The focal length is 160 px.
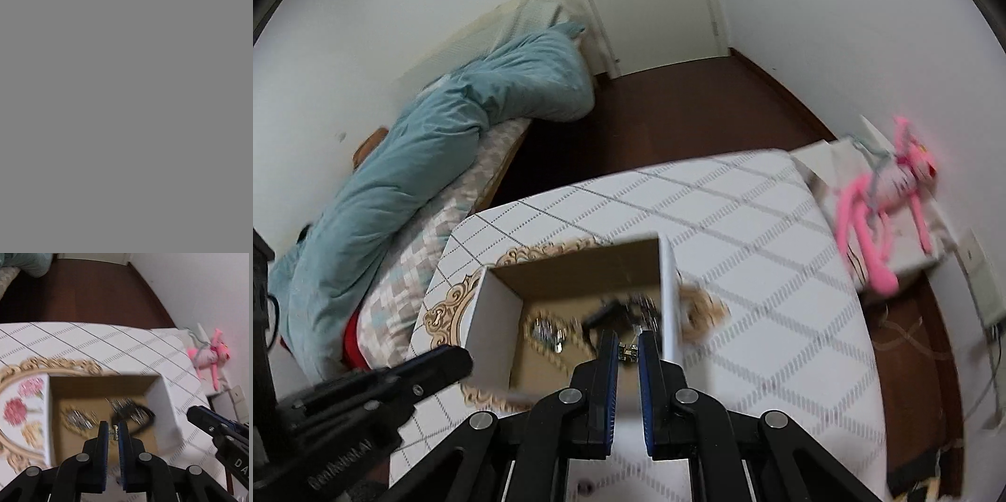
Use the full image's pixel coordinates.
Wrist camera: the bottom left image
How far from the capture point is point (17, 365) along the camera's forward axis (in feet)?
0.851

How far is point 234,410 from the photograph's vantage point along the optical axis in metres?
0.725

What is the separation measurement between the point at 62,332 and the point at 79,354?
0.075 meters

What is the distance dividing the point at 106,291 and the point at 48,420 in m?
1.446

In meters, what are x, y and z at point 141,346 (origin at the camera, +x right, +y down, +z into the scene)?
(0.042, -0.075, 0.386)

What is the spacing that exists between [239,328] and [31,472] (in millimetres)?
943

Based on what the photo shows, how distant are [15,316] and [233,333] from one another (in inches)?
53.68

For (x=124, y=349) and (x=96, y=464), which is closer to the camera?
(x=96, y=464)

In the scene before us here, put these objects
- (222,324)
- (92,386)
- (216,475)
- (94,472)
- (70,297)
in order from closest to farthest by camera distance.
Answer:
1. (94,472)
2. (92,386)
3. (216,475)
4. (222,324)
5. (70,297)

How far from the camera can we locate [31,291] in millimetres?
1059

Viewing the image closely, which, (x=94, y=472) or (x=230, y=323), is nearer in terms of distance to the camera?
(x=94, y=472)

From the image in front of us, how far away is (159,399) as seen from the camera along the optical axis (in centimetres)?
26.7

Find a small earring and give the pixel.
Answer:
(115, 432)

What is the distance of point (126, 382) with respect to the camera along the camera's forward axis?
0.840 feet

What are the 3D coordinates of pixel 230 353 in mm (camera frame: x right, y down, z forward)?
(584, -135, 742)

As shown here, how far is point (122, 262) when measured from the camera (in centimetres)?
184.3

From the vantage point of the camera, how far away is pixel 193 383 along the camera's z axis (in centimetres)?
38.0

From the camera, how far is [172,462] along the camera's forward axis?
0.259 meters
